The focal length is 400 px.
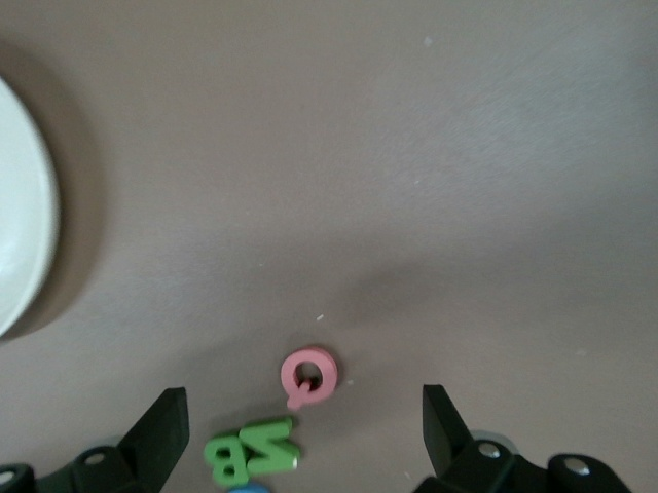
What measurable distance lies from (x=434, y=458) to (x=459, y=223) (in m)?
0.13

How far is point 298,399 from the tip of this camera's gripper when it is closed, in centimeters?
7.7

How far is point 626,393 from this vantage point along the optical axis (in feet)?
0.71

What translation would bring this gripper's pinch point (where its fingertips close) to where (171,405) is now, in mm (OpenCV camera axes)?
(-43, -7, -31)

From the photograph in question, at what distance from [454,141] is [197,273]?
16.6 cm

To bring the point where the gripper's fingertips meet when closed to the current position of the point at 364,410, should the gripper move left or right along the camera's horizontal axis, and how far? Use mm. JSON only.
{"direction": "right", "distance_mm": 30}

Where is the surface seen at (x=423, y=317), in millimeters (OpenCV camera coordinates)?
(52, 40, 226)

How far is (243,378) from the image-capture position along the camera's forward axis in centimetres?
24.1

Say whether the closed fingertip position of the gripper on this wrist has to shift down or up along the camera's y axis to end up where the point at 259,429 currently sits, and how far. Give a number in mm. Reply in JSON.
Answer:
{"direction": "down", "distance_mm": 49}

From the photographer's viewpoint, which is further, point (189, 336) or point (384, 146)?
point (189, 336)

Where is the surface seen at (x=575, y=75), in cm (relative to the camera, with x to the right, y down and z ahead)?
(12.7, -9.0, 20.6)

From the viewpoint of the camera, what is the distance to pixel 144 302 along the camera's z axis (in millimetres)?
243

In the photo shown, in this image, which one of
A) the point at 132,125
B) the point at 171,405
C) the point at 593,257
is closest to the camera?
the point at 171,405

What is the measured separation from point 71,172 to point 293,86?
145mm

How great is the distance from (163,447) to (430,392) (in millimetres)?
91

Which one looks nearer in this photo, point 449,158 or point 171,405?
point 171,405

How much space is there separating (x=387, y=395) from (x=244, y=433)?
88mm

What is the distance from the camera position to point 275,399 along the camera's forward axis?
24.0 centimetres

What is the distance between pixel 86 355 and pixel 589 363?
30.0 centimetres

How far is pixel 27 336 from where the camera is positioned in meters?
0.25

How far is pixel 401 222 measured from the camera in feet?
0.73

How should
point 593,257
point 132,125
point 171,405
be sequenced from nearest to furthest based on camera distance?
point 171,405
point 593,257
point 132,125

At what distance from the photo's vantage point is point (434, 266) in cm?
22.2

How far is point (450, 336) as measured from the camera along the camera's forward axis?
225mm

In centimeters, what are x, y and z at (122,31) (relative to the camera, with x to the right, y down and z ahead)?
(-12.1, -12.6, 22.9)

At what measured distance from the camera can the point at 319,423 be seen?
0.24 m
